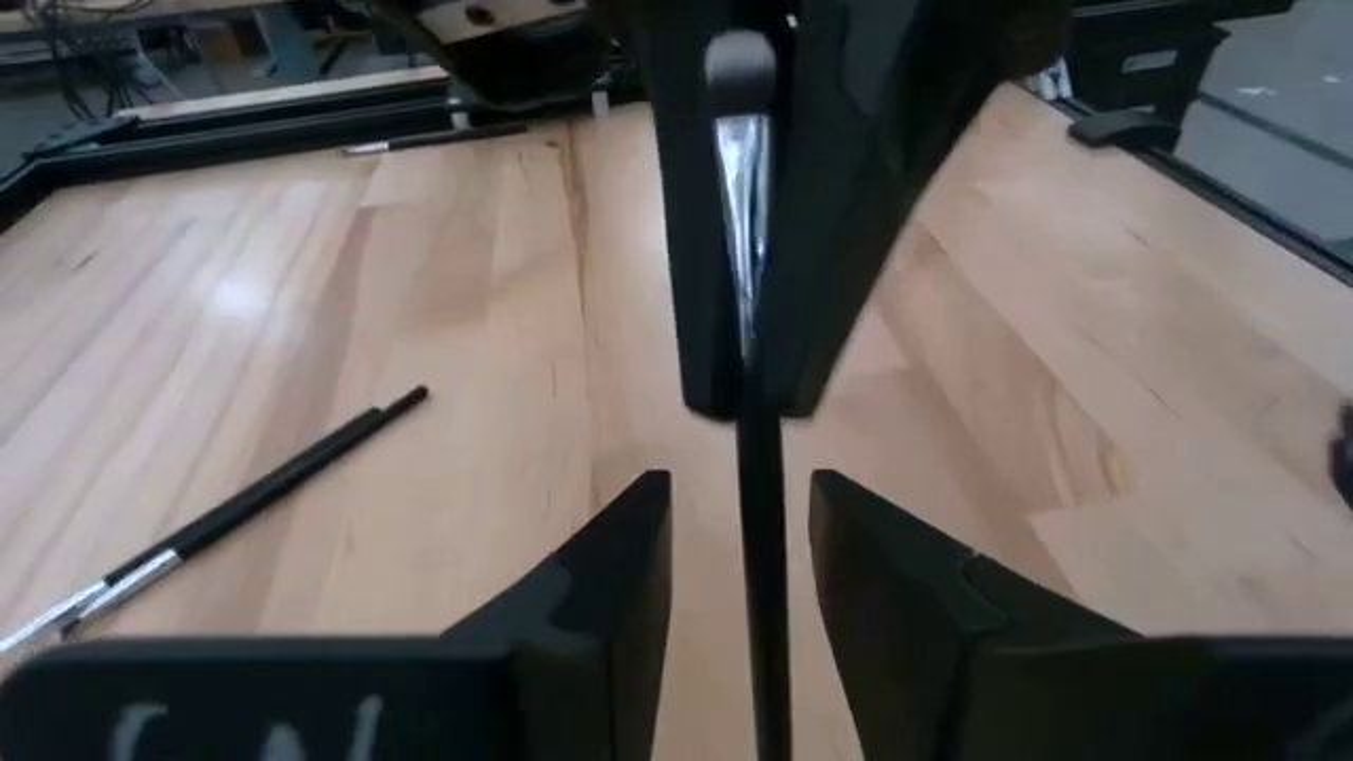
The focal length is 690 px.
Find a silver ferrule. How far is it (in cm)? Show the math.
Location: (740, 130)
Endpoints: (743, 117), (743, 356)
Apparent size = 356 - 117 = 239 px
Physical size: about 2.8 cm
Distance from the camera = focal length * physical size / apparent size = 690 * 2.8 / 239 = 8.1 cm
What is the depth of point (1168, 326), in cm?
29.0
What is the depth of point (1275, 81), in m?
2.637
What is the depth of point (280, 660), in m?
0.034
